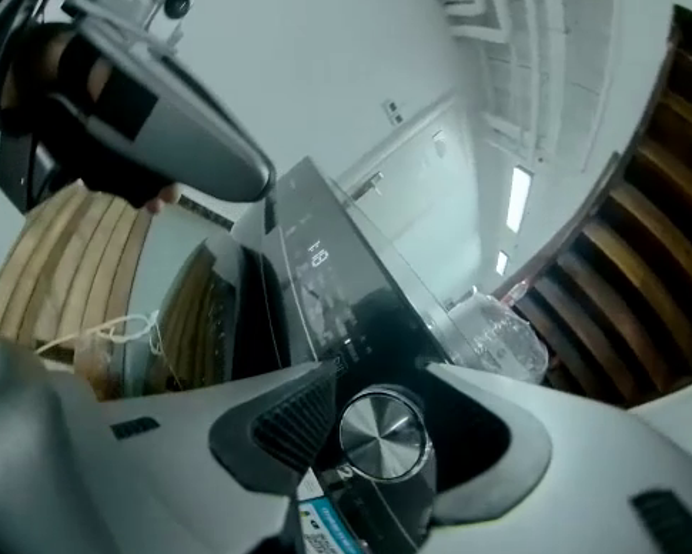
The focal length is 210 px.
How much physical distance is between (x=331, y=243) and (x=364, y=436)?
0.178 metres

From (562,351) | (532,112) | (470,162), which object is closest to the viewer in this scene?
(532,112)

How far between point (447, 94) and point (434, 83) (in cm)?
17.7

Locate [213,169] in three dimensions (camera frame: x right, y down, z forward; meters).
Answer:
(-0.052, -0.040, 0.071)

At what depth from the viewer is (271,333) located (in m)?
0.222

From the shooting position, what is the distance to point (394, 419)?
120mm

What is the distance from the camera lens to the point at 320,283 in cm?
21.4

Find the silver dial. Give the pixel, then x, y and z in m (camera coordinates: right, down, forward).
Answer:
[385, 439], at (0.022, 0.102, 0.117)

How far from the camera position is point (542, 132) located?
1029mm

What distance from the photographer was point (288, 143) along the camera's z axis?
1251 mm

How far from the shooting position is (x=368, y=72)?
1.031m

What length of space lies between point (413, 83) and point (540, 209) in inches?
84.57

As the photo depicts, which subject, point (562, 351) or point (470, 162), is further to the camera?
point (470, 162)

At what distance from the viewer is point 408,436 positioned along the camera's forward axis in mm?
111

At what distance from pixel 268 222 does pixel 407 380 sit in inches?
12.21

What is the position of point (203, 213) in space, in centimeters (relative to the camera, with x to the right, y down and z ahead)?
(-107.7, -45.3, 144.9)

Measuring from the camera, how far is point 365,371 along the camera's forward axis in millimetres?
153

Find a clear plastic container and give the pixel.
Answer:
[497, 336]

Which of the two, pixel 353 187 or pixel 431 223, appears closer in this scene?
pixel 353 187
